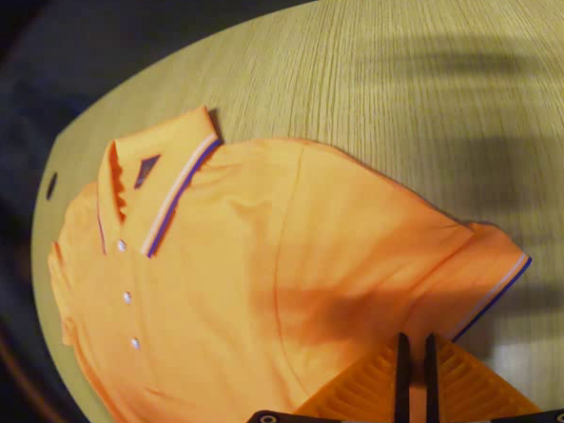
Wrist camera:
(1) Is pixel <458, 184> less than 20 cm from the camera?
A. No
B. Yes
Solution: B. Yes
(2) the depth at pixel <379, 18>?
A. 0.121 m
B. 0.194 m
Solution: B. 0.194 m
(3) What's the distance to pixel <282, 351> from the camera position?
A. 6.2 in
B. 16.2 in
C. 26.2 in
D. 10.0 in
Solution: A. 6.2 in
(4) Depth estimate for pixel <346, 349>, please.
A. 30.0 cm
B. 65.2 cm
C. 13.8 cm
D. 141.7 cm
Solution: C. 13.8 cm
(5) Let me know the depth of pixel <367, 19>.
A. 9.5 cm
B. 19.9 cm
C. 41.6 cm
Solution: B. 19.9 cm
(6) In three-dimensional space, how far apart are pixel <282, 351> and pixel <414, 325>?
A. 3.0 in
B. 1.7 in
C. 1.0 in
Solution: A. 3.0 in
